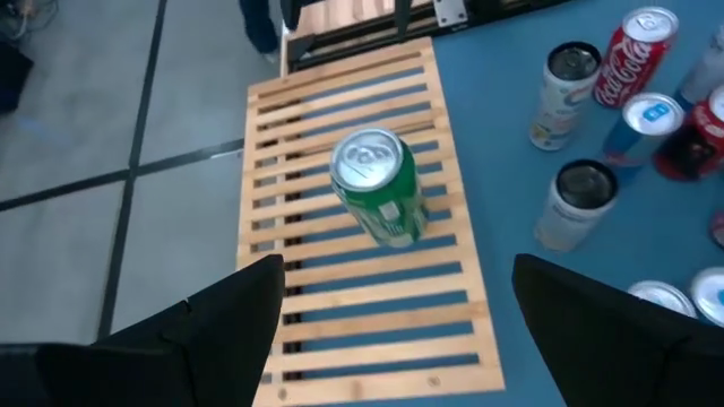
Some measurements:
Which object lies further away from the lens, pixel (565, 132) or pixel (270, 248)?

pixel (565, 132)

How far off is pixel (32, 323) from whoever took this picture in cm?

164.1

How far from the camera would you say pixel (422, 378) is in cm?

30.6

Estimate how far from the lens pixel (322, 132) is. Measure in cm.

45.3

How far does the camera sit from pixel (644, 305) in cm?

7.1

